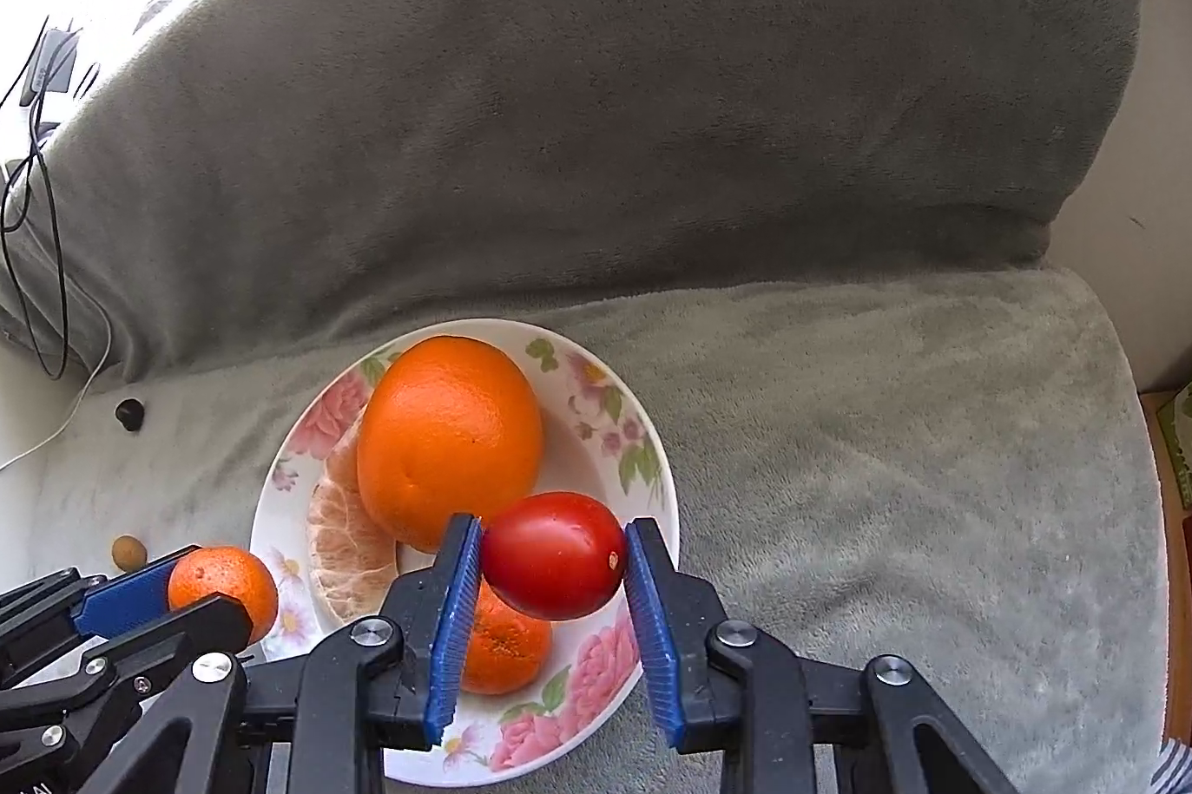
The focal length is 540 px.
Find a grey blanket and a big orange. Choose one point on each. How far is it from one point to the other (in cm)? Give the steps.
Grey blanket: at (922, 472), depth: about 16.0 cm
Big orange: at (454, 425), depth: about 16.1 cm
Offset across the image: about 16.7 cm
Depth offset = 16.1 - 16.0 = 0.1 cm
Straight-line distance = sqrt(offset across the image^2 + depth offset^2) = sqrt(16.7^2 + 0.1^2) = 16.7 cm
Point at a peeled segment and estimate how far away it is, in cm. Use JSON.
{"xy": [352, 570], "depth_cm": 19.2}
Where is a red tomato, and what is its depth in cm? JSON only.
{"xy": [550, 551], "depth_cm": 10.8}
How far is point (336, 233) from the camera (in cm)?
24.6
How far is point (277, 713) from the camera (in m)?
0.06
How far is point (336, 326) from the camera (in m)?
0.31
